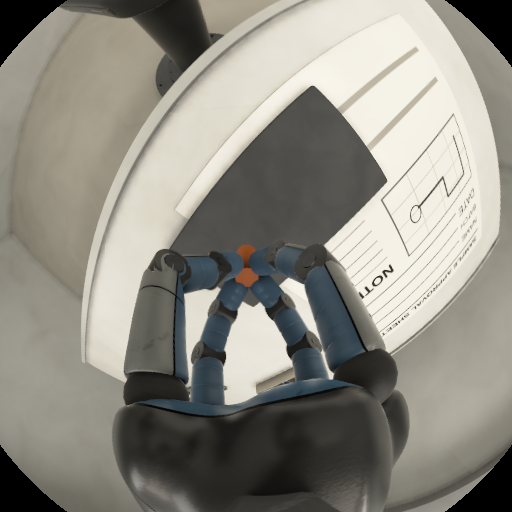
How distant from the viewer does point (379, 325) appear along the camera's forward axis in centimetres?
42.6

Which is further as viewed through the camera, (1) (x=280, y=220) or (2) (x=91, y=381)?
(2) (x=91, y=381)

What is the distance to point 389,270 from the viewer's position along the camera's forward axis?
323mm

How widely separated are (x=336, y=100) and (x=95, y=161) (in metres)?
1.292

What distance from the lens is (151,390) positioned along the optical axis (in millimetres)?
33

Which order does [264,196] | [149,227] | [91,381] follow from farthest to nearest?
1. [91,381]
2. [149,227]
3. [264,196]

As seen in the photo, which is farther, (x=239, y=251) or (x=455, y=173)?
(x=455, y=173)

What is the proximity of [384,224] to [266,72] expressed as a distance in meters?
0.287

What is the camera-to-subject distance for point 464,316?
0.530 metres

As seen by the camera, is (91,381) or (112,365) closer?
(112,365)

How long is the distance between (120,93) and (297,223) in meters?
1.230

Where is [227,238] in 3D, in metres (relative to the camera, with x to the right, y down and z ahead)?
(-0.038, -0.023, 0.250)

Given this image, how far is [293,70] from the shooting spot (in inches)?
6.04

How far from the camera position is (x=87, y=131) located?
2.168ft

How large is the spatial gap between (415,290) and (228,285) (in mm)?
499

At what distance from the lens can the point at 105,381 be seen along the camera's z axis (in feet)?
3.320

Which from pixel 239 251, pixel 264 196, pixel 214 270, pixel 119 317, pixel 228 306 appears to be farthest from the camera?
pixel 119 317

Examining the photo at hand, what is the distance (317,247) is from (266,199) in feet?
0.532

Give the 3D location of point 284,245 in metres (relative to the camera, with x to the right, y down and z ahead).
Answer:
(0.016, -0.006, 0.104)

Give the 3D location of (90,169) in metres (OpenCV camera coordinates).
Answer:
(-1.032, -0.539, 0.792)

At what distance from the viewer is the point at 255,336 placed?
1.290ft

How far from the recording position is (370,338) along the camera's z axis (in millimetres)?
41

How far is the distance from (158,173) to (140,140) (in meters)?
0.052
